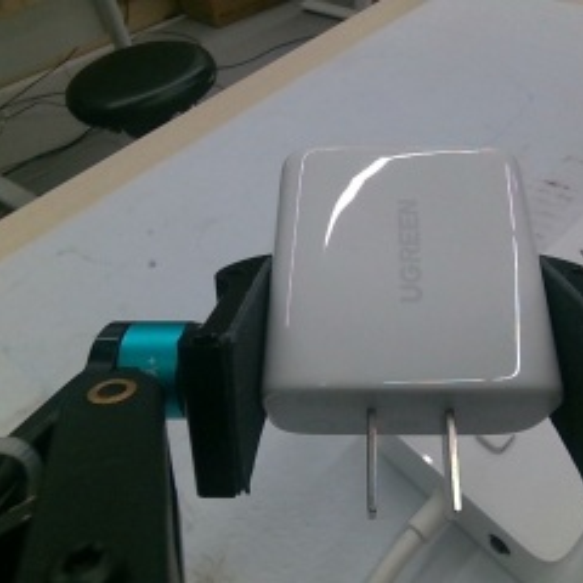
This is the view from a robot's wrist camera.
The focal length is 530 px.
Depth reading at the white plug-in charger at pixel (409, 324)? Round it.

around 4 inches

Hey, how wide's the white plug-in charger at pixel (409, 324)? Round it.

around 2 inches

